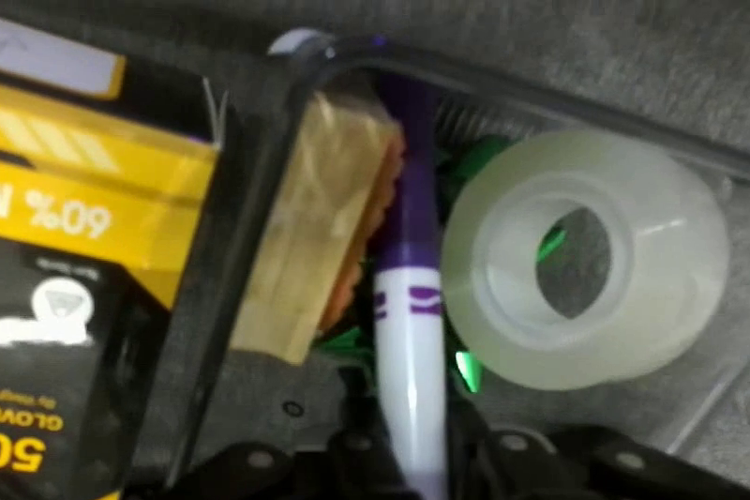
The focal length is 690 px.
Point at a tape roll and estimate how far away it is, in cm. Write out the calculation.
Pixel: (577, 170)
Edge pixels: (568, 131), (600, 383)
Span in pixels = √((600 - 568)² + (383 - 131)²) = 254 px
Actual span ≈ 5.3 cm
Distance from the camera = focal length × actual span / span in pixels = 690 × 5.3 / 254 = 14.4 cm
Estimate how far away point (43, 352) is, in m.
0.135
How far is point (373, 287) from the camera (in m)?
0.151
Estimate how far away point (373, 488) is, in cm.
10.7
